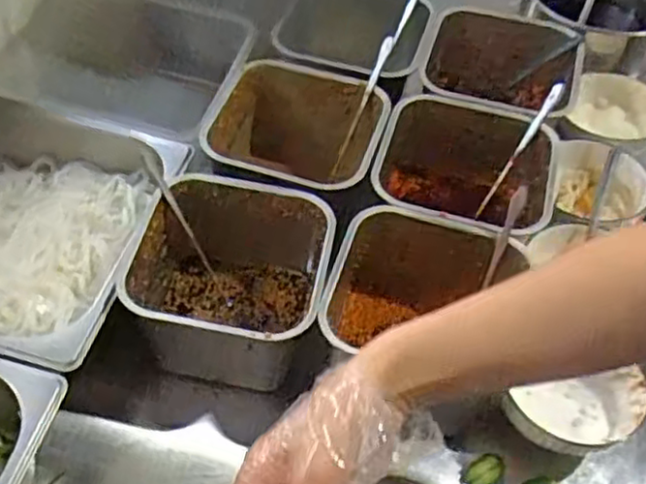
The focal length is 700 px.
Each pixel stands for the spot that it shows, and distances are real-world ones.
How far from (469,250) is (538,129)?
0.554ft

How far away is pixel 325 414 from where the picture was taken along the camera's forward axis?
377 millimetres

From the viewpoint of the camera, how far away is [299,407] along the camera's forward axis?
1.294 feet

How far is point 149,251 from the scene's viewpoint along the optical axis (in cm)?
59.4

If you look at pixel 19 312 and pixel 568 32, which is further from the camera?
pixel 568 32

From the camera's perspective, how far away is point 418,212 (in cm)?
62.0

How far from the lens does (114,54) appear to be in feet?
2.977

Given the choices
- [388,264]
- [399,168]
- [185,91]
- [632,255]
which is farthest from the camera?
[185,91]

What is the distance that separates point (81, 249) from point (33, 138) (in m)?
0.149

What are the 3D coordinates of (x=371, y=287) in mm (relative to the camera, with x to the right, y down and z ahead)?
(44, 42, 656)

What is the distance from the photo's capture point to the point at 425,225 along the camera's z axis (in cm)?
61.7

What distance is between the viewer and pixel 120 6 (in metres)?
0.849

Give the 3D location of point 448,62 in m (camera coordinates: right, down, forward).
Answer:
(0.143, -0.205, 0.839)

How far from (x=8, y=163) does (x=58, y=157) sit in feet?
0.172

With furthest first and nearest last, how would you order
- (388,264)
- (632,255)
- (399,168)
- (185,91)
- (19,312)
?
(185,91)
(399,168)
(388,264)
(19,312)
(632,255)

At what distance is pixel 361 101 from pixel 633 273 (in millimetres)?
397

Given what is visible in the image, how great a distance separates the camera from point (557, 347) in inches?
16.09

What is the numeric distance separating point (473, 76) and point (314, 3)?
8.00 inches

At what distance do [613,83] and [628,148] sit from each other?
4.04 inches

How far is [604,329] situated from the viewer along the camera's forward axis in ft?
1.331

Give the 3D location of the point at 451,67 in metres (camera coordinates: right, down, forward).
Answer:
(0.147, -0.200, 0.842)

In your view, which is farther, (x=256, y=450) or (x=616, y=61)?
(x=616, y=61)
